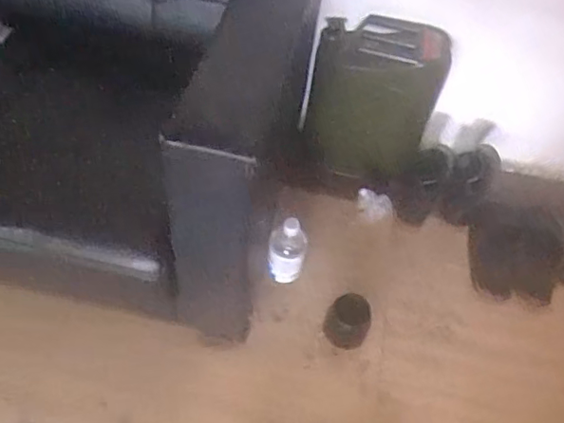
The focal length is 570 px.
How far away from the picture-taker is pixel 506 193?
4.240 ft

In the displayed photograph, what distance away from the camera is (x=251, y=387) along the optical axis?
3.336 feet

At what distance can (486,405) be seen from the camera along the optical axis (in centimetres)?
105.6

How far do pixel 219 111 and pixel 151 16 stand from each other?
23.0 centimetres

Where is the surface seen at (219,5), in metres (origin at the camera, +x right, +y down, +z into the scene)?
(-0.119, -0.396, 1.073)

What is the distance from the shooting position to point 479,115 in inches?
50.31

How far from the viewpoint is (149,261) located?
2.580 feet

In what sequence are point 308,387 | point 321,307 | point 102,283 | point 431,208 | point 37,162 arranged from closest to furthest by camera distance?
1. point 102,283
2. point 37,162
3. point 308,387
4. point 321,307
5. point 431,208

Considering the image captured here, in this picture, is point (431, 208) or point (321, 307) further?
point (431, 208)

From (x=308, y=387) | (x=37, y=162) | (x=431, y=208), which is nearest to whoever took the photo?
(x=37, y=162)

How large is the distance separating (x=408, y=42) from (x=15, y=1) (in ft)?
2.509

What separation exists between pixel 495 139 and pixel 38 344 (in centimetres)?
104.3

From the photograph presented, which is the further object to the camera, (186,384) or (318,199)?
(318,199)

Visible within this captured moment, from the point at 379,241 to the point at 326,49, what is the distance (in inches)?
16.57

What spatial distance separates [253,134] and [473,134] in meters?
0.497

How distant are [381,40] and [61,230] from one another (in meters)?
0.720

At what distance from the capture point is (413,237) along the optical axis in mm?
1232

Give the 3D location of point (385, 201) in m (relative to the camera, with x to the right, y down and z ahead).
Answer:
(0.223, -0.022, 1.229)

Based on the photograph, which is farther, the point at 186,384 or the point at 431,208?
the point at 431,208

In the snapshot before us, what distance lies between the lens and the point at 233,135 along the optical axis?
1.223 meters

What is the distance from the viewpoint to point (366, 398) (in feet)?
3.305

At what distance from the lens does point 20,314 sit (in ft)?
3.473

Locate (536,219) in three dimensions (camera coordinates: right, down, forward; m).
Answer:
(0.570, 0.017, 1.284)
